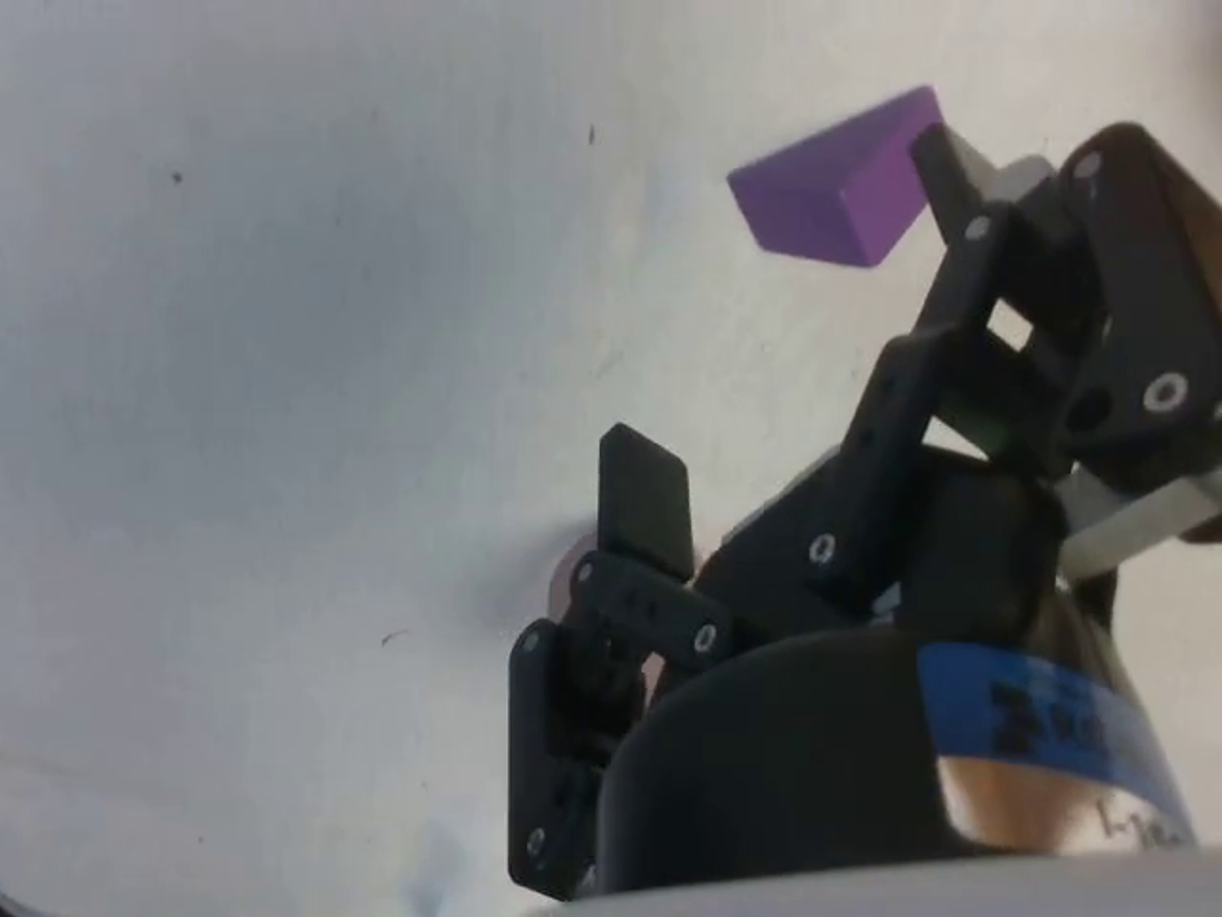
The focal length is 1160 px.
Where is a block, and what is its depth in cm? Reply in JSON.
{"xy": [841, 182], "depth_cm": 30.0}
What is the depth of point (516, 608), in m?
0.473
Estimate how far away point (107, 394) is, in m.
0.379
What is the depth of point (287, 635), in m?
0.480
